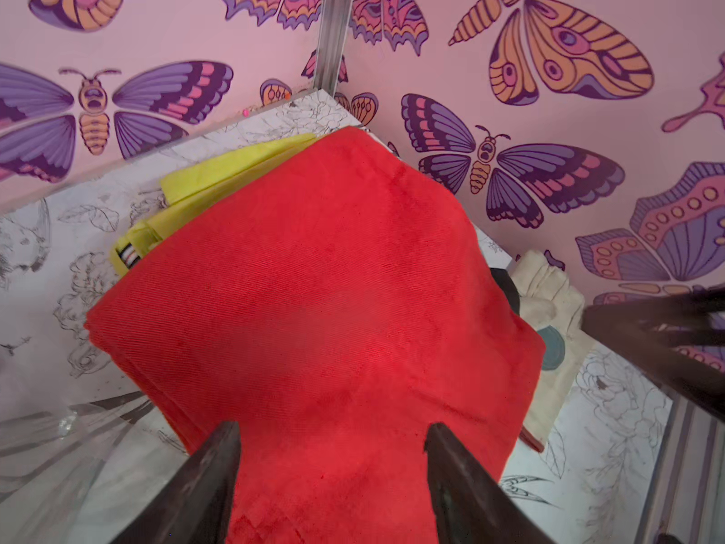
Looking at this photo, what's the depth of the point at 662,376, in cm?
17.2 cm
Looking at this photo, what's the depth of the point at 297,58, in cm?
52.4 cm
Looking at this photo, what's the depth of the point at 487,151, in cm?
47.2 cm
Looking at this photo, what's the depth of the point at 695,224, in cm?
36.9 cm
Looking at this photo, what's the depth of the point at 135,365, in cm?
17.1 cm
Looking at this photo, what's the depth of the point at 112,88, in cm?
34.3 cm
